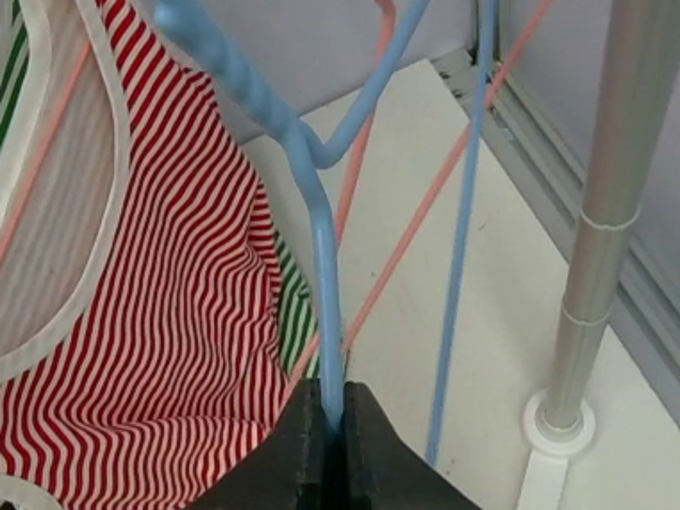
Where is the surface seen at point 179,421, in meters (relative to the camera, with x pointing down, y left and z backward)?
(0.112, 0.107, -0.460)

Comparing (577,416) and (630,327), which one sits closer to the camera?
(577,416)

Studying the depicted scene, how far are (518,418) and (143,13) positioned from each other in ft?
1.340

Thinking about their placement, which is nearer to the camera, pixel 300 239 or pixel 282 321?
pixel 282 321

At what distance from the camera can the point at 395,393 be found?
1.963ft

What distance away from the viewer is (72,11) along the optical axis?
15.17 inches

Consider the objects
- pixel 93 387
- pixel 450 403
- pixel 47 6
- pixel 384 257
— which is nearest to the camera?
pixel 47 6

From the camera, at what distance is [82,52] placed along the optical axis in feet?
1.289

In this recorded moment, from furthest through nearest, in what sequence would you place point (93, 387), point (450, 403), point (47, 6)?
1. point (450, 403)
2. point (93, 387)
3. point (47, 6)

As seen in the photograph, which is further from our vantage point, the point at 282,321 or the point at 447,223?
the point at 447,223

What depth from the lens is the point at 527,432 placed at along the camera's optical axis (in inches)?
21.11

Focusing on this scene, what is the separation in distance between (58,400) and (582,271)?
0.939ft

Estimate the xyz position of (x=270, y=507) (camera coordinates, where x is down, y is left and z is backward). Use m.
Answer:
(0.030, 0.008, -0.081)

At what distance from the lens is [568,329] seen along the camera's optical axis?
0.343 metres

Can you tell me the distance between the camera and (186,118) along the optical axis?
462mm

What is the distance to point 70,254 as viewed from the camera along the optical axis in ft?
1.307

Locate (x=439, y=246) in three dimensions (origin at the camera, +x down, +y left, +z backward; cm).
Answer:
(-0.7, -9.4, -65.9)

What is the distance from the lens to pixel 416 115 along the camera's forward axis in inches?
29.14

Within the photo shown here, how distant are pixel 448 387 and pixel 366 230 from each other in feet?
0.585

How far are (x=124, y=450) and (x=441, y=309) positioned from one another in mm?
314

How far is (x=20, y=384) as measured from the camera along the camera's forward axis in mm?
360

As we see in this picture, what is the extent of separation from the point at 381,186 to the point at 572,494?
34.0 centimetres
